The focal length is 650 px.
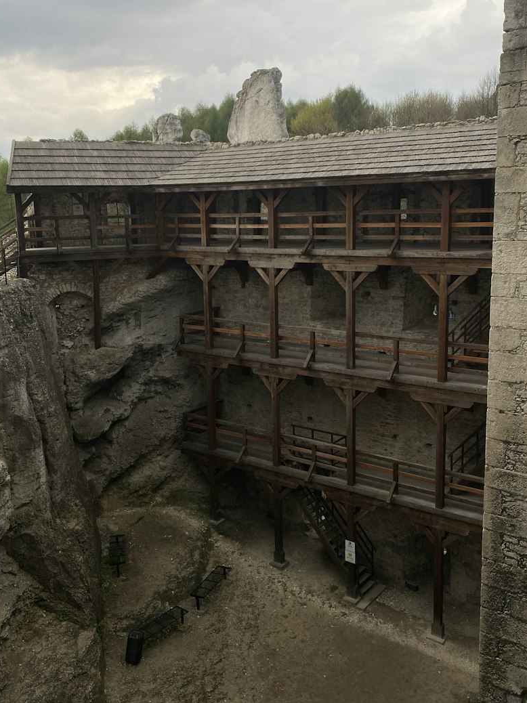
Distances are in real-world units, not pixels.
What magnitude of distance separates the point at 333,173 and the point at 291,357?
423 cm

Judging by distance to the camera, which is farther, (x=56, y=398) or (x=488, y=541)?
(x=56, y=398)

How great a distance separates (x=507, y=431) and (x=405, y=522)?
29.8ft

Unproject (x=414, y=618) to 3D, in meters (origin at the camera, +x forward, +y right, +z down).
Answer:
(13.28, 3.03, 5.36)

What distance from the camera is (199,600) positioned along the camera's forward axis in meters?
13.0

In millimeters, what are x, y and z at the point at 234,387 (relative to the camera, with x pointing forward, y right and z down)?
(16855, -764, 912)

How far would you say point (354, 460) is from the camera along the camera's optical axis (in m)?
13.5

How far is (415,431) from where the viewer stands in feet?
46.3

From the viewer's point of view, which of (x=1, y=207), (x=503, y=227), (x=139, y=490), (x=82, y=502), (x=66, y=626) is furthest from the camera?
(x=1, y=207)

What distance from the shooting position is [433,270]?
1184cm

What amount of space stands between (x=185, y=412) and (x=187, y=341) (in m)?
1.79

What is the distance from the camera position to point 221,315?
1669 cm

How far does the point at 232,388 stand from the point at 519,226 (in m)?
11.9

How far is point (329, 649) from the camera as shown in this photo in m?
12.2

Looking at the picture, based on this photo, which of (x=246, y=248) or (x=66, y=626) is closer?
(x=66, y=626)

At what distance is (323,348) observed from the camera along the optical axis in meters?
14.9

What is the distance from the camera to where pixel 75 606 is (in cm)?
1113

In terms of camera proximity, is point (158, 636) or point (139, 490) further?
point (139, 490)

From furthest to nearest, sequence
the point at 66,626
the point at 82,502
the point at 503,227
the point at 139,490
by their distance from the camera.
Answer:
the point at 139,490 → the point at 82,502 → the point at 66,626 → the point at 503,227

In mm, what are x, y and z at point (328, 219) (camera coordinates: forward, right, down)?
(14585, 1454, -2985)

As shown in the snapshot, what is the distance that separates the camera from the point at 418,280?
13933mm

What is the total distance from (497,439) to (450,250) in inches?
252

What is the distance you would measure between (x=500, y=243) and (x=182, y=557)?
34.9 ft
